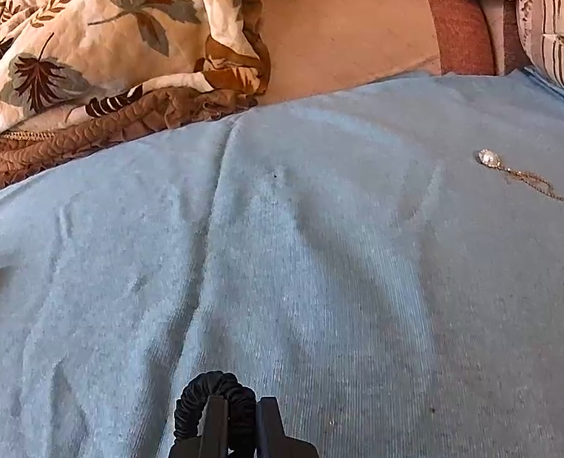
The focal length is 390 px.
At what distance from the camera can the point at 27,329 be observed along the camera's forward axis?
246 mm

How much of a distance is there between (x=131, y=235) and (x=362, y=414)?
0.24 meters

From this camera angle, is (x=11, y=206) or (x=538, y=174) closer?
(x=538, y=174)

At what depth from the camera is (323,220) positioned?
0.902 ft

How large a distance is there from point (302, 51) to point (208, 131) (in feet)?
0.58

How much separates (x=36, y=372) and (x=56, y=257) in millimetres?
133

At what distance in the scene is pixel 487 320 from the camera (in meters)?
0.18

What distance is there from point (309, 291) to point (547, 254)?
158mm

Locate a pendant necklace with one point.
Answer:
(514, 175)

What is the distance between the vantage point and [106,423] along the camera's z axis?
17.3 cm

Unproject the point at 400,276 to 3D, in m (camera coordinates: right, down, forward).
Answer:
(0.069, 0.025, 0.220)

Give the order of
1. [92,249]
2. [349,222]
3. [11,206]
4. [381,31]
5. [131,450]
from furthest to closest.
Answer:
1. [381,31]
2. [11,206]
3. [92,249]
4. [349,222]
5. [131,450]

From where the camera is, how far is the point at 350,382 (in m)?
0.17

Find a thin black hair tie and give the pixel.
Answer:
[208,391]

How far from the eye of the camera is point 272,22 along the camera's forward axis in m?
0.48

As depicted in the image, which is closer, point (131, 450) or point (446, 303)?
point (131, 450)

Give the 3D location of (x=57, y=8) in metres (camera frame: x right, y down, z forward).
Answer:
(-0.302, -0.341, 0.436)

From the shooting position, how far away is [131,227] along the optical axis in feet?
1.06

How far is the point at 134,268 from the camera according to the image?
0.28 meters
